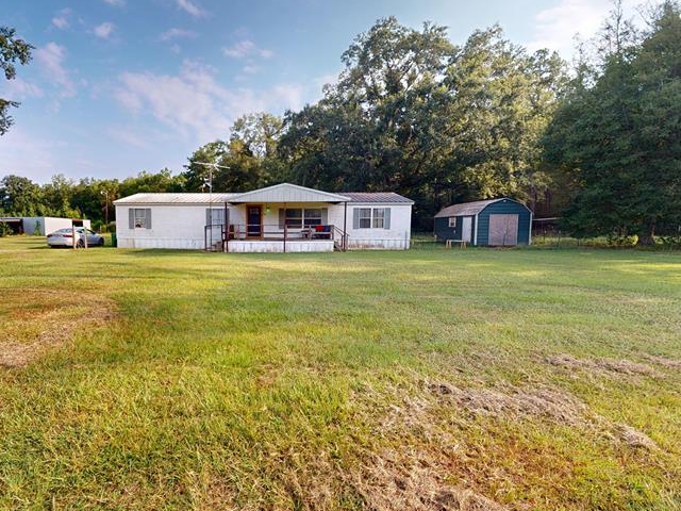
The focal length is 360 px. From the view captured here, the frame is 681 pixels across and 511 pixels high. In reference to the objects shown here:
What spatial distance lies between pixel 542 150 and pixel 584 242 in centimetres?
559

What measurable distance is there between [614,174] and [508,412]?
21555 mm

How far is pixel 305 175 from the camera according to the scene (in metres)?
26.3

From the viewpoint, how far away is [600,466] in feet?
7.43

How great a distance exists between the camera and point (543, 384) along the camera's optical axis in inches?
129

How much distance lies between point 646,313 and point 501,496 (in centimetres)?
522

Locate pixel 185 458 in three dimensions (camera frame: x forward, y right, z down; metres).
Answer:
(1.86, -0.89, 1.13)

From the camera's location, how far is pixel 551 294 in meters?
7.11

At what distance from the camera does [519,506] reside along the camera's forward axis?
6.20 ft

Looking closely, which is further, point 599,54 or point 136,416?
point 599,54

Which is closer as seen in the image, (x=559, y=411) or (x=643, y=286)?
(x=559, y=411)

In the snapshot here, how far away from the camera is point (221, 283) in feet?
22.3

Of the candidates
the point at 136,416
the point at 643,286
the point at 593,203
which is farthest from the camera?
the point at 593,203

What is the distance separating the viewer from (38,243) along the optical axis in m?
19.3

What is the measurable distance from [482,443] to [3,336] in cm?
461

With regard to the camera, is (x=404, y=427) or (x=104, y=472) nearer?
(x=104, y=472)

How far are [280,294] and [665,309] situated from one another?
5.58 metres

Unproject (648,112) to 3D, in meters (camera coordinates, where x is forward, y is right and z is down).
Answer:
(18.53, 12.47, -6.14)

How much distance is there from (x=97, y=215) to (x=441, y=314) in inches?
1803

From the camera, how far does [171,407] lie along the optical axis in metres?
2.31

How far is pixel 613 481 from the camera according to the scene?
2.16 m

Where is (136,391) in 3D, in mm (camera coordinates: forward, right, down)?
(2455, -1580, 1039)

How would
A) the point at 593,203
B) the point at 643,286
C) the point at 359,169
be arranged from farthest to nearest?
the point at 359,169, the point at 593,203, the point at 643,286
